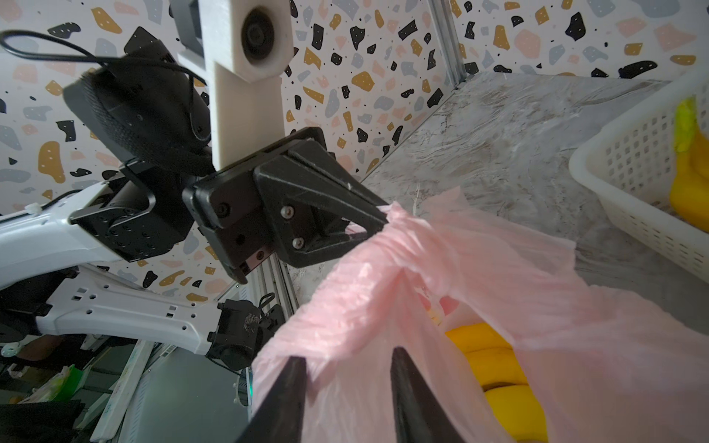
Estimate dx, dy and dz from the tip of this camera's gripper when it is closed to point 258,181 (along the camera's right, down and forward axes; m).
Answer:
(-0.049, -0.070, 0.037)

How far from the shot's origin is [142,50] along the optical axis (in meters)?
0.148

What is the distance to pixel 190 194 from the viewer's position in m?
0.127

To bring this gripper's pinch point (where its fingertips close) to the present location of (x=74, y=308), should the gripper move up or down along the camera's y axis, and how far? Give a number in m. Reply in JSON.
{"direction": "down", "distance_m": 0.050}

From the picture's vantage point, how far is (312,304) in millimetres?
91

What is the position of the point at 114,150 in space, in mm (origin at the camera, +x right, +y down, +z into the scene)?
(-167, -46, 176)

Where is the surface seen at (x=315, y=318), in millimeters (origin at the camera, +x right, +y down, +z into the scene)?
(-12, 32, 87)

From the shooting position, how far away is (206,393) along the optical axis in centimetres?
53.4

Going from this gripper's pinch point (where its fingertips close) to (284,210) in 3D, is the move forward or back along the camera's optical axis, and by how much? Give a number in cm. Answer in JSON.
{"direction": "forward", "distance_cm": 4.3}

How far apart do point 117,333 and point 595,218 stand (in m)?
0.657

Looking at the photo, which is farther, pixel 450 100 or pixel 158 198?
pixel 450 100

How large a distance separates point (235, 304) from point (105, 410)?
2.055 feet

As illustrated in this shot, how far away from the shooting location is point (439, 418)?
0.206 ft

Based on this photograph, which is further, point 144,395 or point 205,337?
point 144,395

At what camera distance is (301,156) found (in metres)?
0.141

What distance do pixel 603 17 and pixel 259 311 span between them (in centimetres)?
74.0

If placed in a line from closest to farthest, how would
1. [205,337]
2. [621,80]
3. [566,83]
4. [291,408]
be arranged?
1. [291,408]
2. [205,337]
3. [621,80]
4. [566,83]

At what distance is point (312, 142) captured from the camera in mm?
149

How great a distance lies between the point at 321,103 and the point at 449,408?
0.634 metres

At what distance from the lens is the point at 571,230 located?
33.4 cm

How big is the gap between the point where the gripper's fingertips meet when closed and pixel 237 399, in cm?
51.8

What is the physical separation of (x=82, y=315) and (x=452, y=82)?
90.1cm

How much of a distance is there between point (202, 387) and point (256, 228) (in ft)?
1.958

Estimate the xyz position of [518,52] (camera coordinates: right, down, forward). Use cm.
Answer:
(37.7, -34.6, 55.2)

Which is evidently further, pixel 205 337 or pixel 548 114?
pixel 548 114

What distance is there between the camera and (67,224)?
203 mm

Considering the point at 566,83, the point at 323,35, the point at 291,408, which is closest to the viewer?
the point at 291,408
